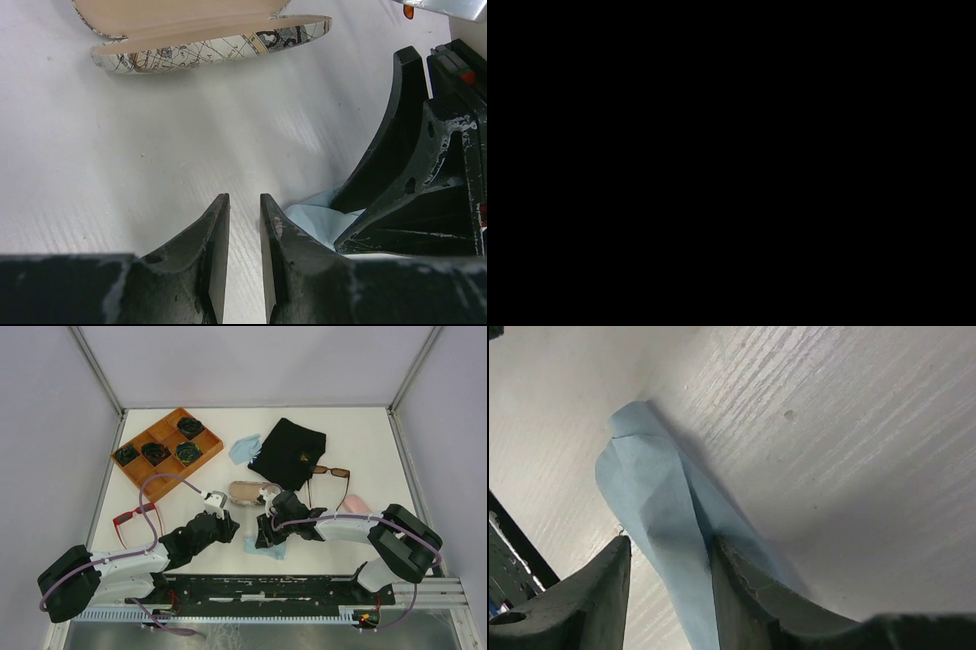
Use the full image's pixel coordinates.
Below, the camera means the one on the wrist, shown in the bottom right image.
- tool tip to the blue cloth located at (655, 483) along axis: 1.9 cm
